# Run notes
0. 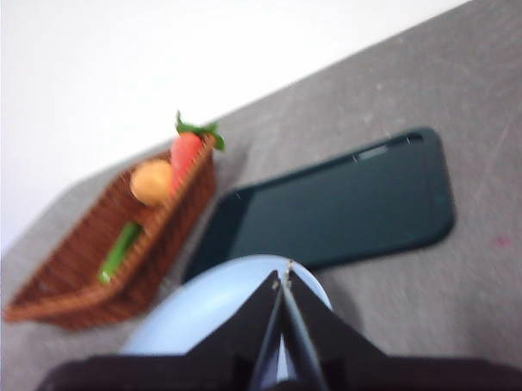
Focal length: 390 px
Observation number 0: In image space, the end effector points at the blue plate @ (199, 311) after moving down.
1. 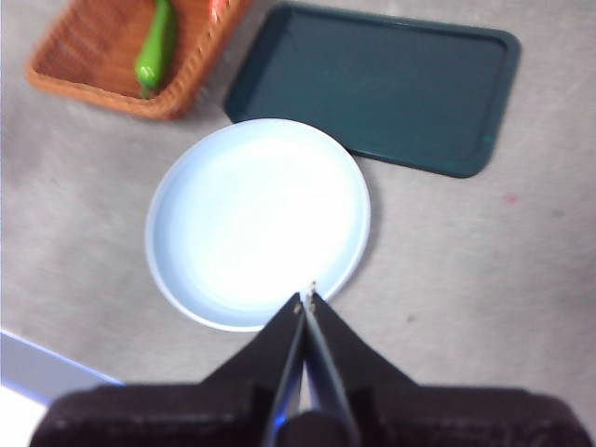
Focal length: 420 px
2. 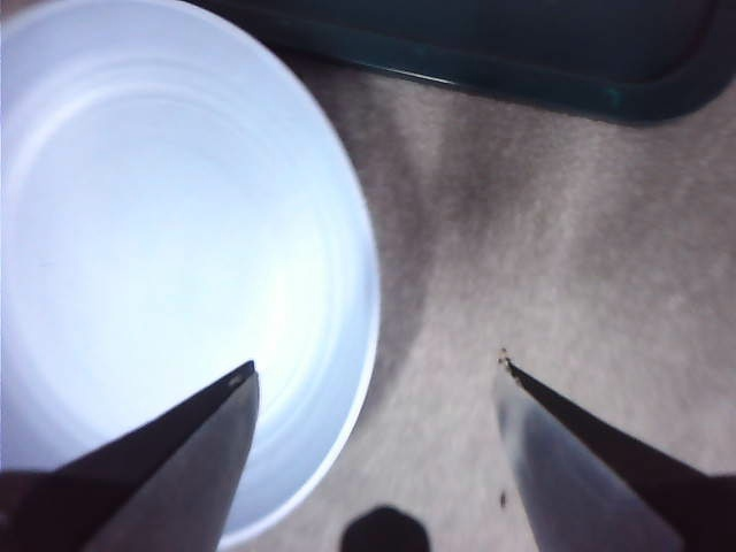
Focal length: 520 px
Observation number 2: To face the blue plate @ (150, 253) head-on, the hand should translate 8.9 cm to the left and 0.6 cm up.
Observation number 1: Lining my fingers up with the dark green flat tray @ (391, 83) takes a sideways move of 8.5 cm to the right.
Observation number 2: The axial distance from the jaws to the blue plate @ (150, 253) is 8.0 cm.
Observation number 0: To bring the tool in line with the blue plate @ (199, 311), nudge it left.
